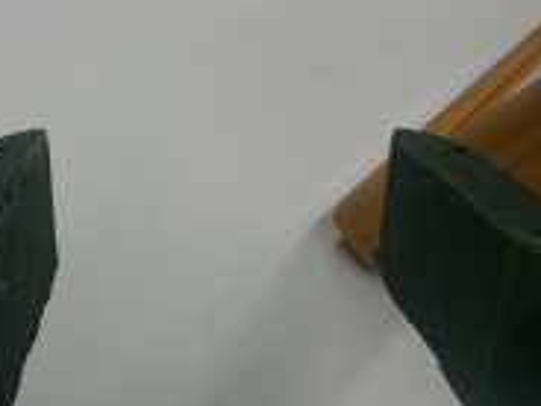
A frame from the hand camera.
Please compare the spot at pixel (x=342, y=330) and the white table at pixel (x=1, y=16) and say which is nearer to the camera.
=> spot at pixel (x=342, y=330)
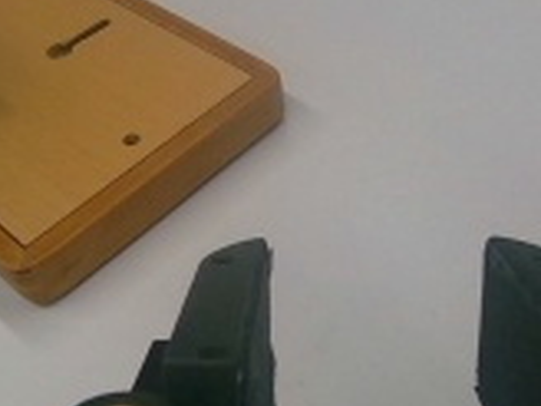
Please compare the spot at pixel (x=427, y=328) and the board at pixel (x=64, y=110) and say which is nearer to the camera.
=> spot at pixel (x=427, y=328)
